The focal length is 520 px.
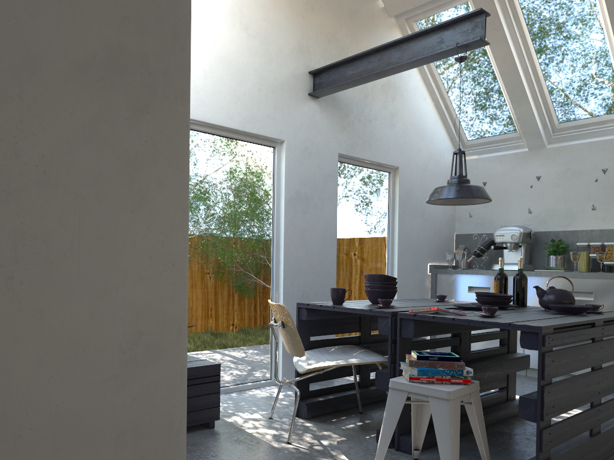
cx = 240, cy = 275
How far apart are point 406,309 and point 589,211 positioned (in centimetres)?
326

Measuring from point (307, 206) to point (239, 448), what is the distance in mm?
2445

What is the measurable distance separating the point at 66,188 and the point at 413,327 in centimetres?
208

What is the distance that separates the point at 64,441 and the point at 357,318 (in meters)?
2.86

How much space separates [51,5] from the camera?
4.88ft

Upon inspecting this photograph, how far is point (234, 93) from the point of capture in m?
4.17

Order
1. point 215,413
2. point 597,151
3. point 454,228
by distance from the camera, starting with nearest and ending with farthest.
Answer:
point 215,413 < point 597,151 < point 454,228

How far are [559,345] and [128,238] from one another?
7.06ft

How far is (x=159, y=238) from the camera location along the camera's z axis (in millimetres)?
1724

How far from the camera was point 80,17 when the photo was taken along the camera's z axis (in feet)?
5.05

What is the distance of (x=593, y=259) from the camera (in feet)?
16.7

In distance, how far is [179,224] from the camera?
5.81ft

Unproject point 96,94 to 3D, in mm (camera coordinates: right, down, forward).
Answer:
(-432, -541, 1578)

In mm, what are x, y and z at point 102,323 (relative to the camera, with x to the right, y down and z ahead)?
(-430, 150, 1604)

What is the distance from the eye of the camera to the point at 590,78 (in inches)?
195

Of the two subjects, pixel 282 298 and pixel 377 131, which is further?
pixel 377 131

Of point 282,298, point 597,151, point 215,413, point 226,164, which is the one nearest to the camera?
point 215,413

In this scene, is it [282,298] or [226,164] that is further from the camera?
[282,298]

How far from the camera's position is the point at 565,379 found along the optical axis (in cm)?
256

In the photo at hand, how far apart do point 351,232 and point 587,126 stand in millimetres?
2624

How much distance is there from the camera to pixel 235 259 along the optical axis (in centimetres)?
433

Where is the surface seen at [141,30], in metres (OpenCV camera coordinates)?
(-0.31, -0.78, 1.67)

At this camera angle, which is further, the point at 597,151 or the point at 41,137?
the point at 597,151
